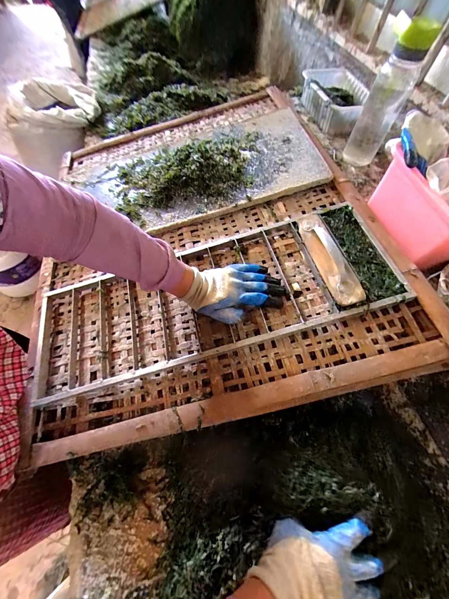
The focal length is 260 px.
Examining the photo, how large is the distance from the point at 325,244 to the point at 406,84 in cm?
45.1

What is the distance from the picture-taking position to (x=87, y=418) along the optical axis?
0.46 metres

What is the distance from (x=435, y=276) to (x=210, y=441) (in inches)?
23.03

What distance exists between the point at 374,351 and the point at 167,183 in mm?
615

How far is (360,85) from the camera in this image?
0.81m

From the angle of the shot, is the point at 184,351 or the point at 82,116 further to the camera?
the point at 82,116

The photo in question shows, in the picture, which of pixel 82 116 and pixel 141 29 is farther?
pixel 141 29

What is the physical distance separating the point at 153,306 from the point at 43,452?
0.31m

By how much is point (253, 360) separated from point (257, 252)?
9.42 inches

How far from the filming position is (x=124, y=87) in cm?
125.6

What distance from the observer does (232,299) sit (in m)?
0.46

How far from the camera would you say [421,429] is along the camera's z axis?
543 mm

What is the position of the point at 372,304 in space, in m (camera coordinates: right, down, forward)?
(0.258, 0.008, 0.444)

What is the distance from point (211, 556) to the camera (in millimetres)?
364

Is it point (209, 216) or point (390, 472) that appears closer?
point (390, 472)

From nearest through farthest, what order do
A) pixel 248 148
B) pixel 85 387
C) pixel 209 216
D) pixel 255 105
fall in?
pixel 85 387 < pixel 209 216 < pixel 248 148 < pixel 255 105

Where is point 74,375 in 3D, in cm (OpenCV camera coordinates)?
(-29.2, 14.8, 49.7)

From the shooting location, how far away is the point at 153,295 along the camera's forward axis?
0.55 meters

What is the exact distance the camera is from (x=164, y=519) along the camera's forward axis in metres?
0.43

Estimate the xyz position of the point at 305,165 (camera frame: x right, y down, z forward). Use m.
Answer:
(0.204, -0.335, 0.640)

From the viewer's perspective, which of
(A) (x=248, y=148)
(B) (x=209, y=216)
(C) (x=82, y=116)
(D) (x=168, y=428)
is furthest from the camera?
(C) (x=82, y=116)

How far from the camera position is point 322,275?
48.0 cm

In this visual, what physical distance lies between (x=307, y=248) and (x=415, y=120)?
36.2 cm
